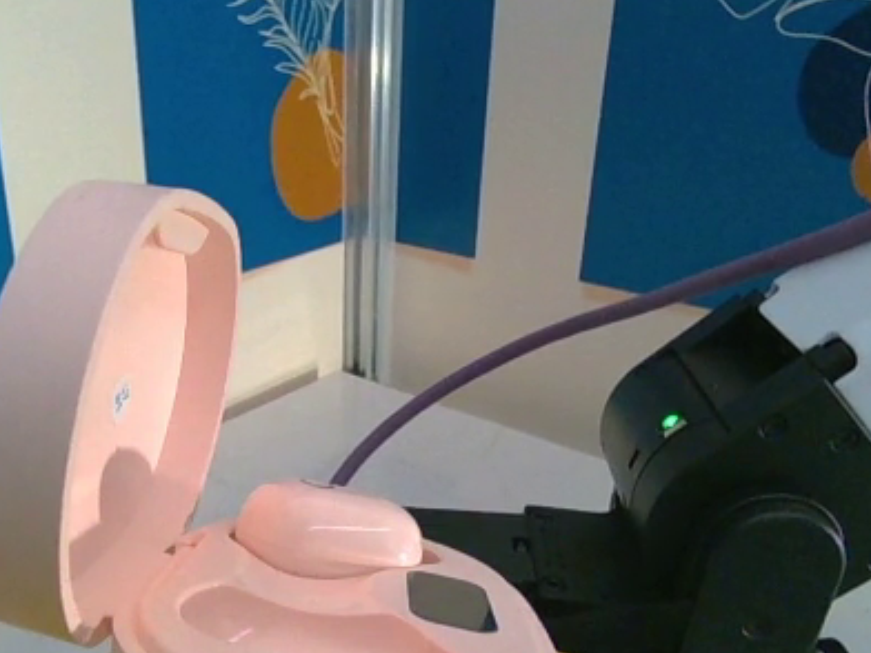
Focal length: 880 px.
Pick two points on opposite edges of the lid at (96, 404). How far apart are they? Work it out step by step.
Physical size: about 4.0 cm
Endpoints: (44, 631), (146, 188)
Size in the image = sqrt((146 - 44)^2 + (631 - 188)^2) = 455 px
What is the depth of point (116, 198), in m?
0.076
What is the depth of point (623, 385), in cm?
27.7
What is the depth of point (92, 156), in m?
0.661
